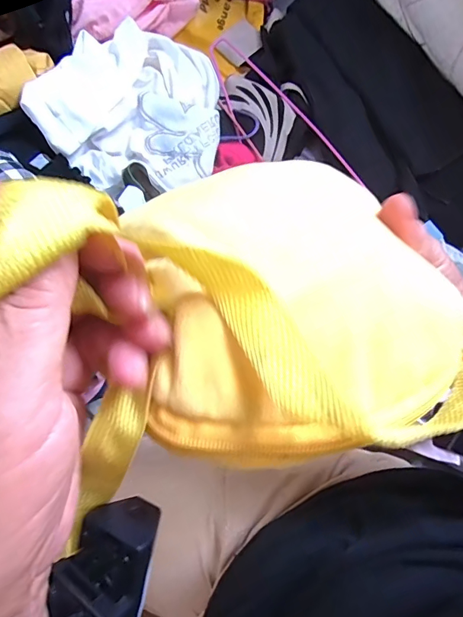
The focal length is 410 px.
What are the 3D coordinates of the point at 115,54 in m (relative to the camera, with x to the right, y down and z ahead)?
(-0.177, -0.389, 0.632)

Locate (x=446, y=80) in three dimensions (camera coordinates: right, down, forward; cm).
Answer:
(33.8, -36.0, 65.1)

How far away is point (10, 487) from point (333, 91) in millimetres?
695

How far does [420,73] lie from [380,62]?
0.229 ft

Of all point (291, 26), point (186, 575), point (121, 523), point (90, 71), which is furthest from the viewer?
point (291, 26)

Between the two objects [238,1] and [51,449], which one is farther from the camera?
[238,1]

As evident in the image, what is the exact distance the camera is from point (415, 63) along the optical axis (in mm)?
649

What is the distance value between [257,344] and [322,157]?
587 mm

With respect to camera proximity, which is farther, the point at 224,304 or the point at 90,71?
the point at 90,71

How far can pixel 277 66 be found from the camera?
0.686 m

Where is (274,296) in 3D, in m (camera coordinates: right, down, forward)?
(0.015, -0.004, 0.142)

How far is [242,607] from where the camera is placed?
0.321m

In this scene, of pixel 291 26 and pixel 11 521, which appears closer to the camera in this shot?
pixel 11 521

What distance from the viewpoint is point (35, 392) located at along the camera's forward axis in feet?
0.369

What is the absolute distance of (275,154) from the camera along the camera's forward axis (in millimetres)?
641

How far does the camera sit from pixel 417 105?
2.002 feet

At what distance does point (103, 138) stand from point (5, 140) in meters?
0.131

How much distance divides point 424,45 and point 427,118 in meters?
0.152

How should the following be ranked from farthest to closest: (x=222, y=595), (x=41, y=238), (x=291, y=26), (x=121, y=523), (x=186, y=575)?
(x=291, y=26) > (x=186, y=575) > (x=222, y=595) > (x=121, y=523) > (x=41, y=238)

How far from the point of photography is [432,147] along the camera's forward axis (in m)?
0.611

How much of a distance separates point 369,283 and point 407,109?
22.44 inches

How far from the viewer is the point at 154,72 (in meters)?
0.646

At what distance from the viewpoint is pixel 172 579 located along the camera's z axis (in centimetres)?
39.8
